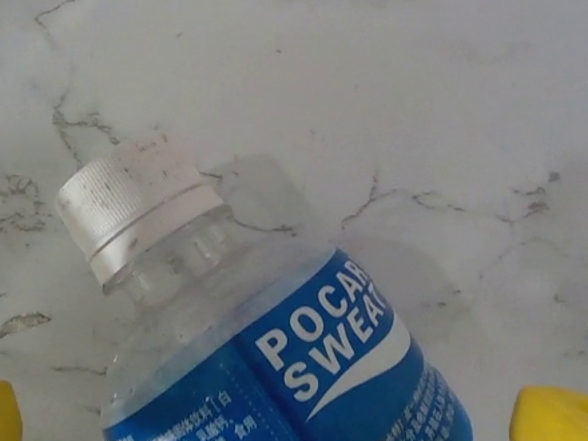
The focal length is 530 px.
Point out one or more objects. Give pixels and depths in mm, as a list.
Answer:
- Pocari Sweat bottle [290,418]: 82 mm

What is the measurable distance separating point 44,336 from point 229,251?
6.9 centimetres

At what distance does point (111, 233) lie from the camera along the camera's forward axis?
9.9 centimetres

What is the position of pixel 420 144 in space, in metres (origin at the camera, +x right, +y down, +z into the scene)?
(0.037, -0.022, 0.155)

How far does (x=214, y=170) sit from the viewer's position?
0.486ft

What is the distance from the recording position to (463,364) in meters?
0.152

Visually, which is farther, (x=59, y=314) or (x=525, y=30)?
(x=525, y=30)

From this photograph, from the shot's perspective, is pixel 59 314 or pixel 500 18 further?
pixel 500 18

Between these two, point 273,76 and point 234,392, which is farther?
point 273,76

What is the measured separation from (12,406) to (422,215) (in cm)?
11.3

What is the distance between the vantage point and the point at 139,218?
0.324 ft

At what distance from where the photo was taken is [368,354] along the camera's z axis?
9.2 centimetres

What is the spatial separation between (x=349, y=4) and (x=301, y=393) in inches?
4.63

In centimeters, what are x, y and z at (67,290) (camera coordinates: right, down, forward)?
(-6.2, 1.9, 14.1)

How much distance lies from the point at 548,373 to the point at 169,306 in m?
0.114

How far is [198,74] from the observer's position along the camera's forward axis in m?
0.149

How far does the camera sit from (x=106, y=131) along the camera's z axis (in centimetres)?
14.5

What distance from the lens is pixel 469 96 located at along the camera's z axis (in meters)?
0.158
